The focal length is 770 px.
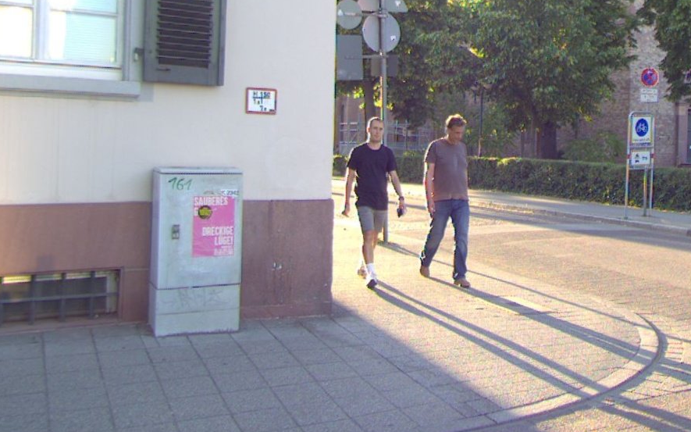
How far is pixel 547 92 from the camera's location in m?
22.9

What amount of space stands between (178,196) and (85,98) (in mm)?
956

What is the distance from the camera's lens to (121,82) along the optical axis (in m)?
5.91

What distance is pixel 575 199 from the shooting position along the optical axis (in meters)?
19.2

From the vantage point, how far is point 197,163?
20.2 ft

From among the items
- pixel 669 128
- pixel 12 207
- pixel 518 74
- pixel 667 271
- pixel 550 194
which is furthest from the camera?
pixel 669 128

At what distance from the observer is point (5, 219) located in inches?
227

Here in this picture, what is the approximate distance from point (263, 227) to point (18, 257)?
170 centimetres

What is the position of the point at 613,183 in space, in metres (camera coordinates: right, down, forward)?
(7.00, -0.76, 19.32)

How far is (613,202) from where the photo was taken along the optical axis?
1793 cm

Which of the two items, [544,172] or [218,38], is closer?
[218,38]

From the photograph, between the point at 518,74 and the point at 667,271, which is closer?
the point at 667,271

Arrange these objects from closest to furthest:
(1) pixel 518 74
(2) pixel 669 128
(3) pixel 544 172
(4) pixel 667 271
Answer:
1. (4) pixel 667 271
2. (3) pixel 544 172
3. (1) pixel 518 74
4. (2) pixel 669 128

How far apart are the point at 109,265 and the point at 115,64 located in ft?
4.75

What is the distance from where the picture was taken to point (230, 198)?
595 cm

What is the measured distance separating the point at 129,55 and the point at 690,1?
3622cm

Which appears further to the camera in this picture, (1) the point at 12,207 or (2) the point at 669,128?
(2) the point at 669,128

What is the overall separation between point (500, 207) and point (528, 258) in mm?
7560

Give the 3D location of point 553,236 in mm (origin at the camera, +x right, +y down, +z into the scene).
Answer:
(3367, 327, 12103)

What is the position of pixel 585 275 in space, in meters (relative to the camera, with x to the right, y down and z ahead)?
(2.87, 0.69, 8.94)

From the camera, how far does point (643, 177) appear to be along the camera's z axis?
60.3 feet

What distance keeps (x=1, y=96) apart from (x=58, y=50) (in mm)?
736

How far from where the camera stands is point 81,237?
19.5 ft
